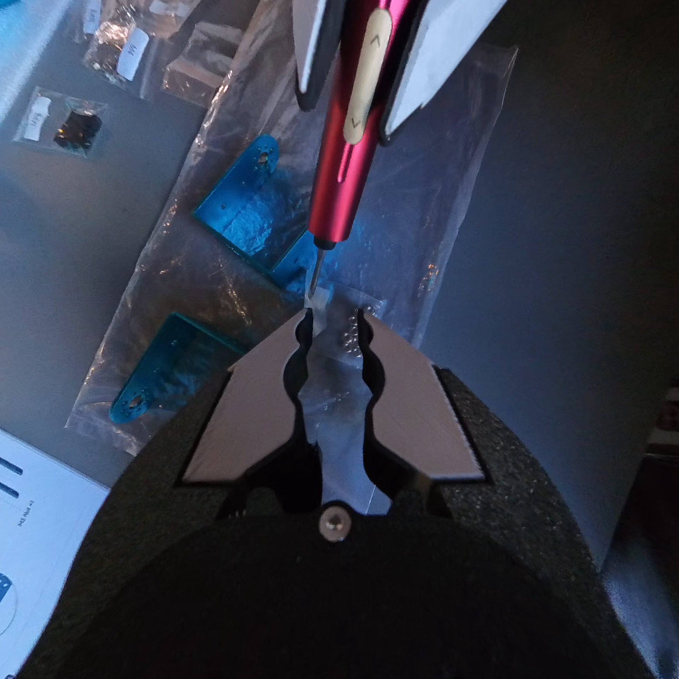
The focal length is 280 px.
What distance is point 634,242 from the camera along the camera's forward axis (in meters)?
0.155

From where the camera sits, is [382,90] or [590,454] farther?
[590,454]

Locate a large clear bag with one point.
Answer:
[422, 220]

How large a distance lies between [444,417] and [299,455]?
40mm

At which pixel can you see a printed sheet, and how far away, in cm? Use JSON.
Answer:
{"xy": [36, 533], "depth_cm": 15.6}

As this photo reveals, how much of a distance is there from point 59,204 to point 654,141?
0.360 meters

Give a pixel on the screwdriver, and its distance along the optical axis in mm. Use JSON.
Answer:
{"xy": [341, 176], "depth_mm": 100}

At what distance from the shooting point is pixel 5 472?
0.532ft

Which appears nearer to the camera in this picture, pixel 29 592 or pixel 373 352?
pixel 373 352

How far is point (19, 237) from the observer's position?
0.598 ft

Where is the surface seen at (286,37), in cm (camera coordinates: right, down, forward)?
(-3.5, -19.9, 18.8)

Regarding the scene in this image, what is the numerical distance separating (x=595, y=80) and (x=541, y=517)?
246 mm

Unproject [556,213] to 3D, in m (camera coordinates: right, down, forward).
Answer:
(0.122, -0.071, 0.160)

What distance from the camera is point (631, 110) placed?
0.540 ft

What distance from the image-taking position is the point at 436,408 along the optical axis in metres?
0.080

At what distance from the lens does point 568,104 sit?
0.550 ft

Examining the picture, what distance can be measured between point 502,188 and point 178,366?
21.2 centimetres

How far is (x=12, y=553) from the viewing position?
155mm

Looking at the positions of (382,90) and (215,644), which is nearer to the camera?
(215,644)

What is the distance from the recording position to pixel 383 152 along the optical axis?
0.565 ft
